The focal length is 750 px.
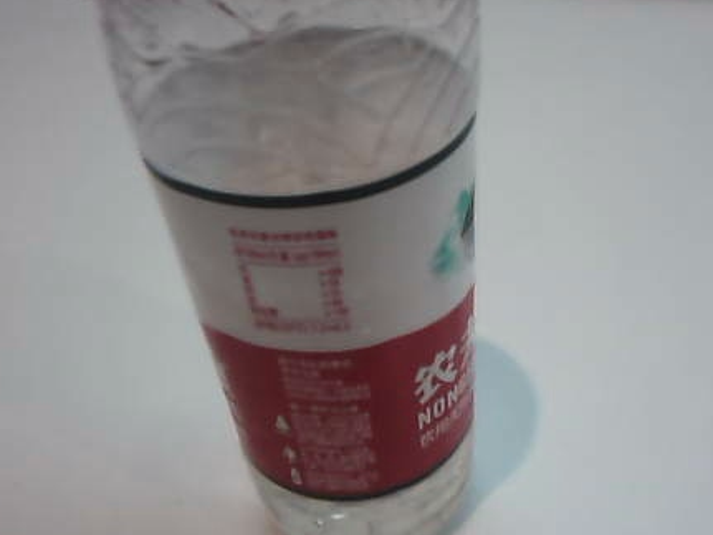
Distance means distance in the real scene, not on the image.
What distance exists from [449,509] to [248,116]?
13.6 cm

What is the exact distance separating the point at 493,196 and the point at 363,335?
0.646 ft

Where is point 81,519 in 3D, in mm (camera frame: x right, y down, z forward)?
(-85, 78, 233)

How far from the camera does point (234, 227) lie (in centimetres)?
13.6

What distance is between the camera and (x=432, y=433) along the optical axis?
181 millimetres

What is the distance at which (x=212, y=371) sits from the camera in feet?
0.896

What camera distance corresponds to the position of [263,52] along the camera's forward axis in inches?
4.61

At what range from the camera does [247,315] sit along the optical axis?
15.1 cm

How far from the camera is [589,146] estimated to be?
0.354m

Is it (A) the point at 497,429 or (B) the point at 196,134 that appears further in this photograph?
(A) the point at 497,429

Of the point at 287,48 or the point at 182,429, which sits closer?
the point at 287,48

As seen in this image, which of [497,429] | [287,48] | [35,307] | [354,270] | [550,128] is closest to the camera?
[287,48]

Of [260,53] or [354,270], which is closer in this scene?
[260,53]

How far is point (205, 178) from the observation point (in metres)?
0.130

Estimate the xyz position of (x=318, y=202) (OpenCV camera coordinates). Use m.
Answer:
(-0.007, -0.011, 0.130)

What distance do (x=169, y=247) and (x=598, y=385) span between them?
188 mm

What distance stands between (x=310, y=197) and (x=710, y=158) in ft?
0.883

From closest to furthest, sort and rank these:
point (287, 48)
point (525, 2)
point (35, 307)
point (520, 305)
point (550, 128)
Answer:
1. point (287, 48)
2. point (520, 305)
3. point (35, 307)
4. point (550, 128)
5. point (525, 2)

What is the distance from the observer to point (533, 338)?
26.8 centimetres

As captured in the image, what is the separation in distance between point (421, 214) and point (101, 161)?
0.288 metres

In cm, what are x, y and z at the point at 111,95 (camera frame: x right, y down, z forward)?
(-13.9, -9.7, 43.9)

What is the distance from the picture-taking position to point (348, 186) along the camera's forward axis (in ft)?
0.425

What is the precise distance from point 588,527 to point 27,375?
204 mm
